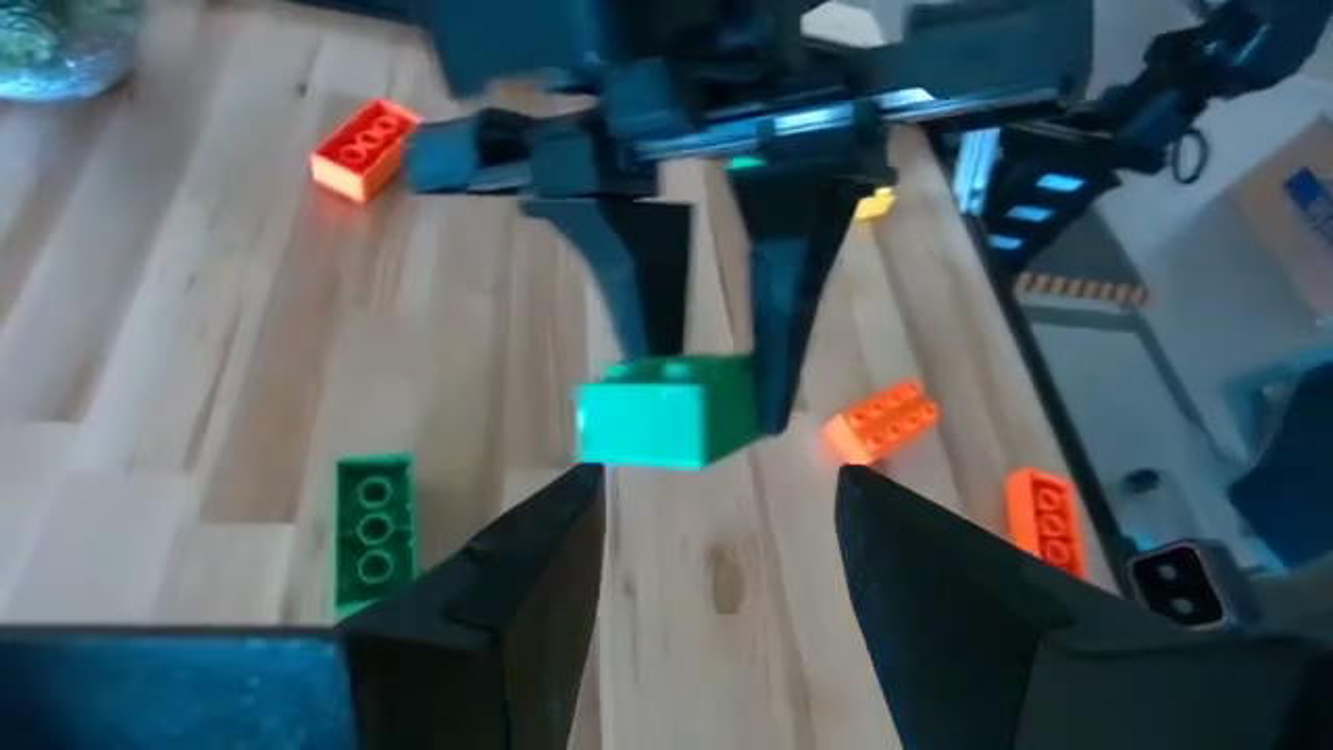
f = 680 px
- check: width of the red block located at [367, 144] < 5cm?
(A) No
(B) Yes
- B
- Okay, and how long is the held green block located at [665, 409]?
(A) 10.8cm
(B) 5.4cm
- B
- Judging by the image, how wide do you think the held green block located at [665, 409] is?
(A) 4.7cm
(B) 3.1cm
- B
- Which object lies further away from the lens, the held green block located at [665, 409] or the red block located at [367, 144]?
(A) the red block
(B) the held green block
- A
